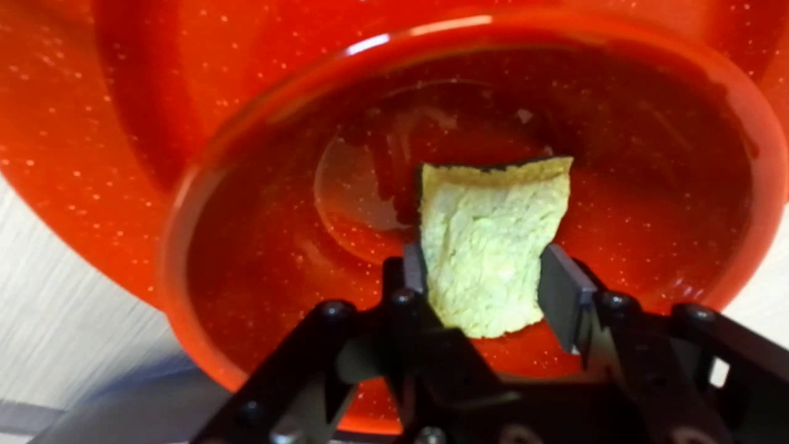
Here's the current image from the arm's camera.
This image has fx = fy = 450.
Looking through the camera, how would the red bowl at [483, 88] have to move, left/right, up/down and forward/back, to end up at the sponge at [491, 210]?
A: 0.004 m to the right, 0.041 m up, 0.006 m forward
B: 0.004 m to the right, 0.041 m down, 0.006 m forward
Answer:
B
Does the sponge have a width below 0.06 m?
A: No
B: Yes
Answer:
B
